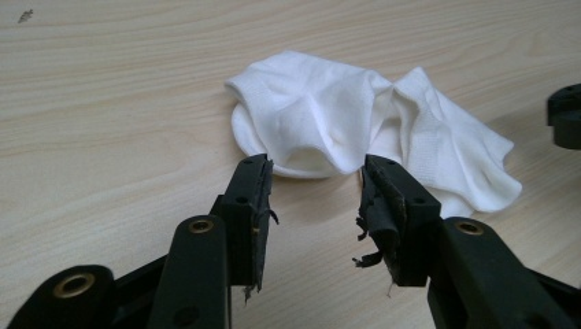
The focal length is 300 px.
<question>The spot at pixel x=235, y=259 is how far from the camera in mm? No need to be exact. Use a full sentence.</question>
<answer>The spot at pixel x=235, y=259 has a depth from the camera of 75 mm.</answer>
<question>which is deeper the spot at pixel x=115, y=21 or the spot at pixel x=318, y=166
Use a full sentence.</question>
<answer>Comparing the spot at pixel x=115, y=21 with the spot at pixel x=318, y=166, the object at greater depth is the spot at pixel x=115, y=21.</answer>
<question>Who's farther from the camera here, the spot at pixel x=341, y=144 or the spot at pixel x=495, y=106? Use a full sentence.</question>
<answer>Measured from the camera, the farther of the spot at pixel x=341, y=144 and the spot at pixel x=495, y=106 is the spot at pixel x=495, y=106.</answer>
<question>The spot at pixel x=224, y=266 is how far from the camera in mm? No need to be exact. Use a full sentence.</question>
<answer>From where the picture was taken, the spot at pixel x=224, y=266 is about 58 mm away.</answer>
<question>Looking at this photo, what's the depth of the spot at pixel x=47, y=129 in mm? No need to be exact. Use a full sentence.</question>
<answer>The spot at pixel x=47, y=129 appears at a camera distance of 155 mm.</answer>
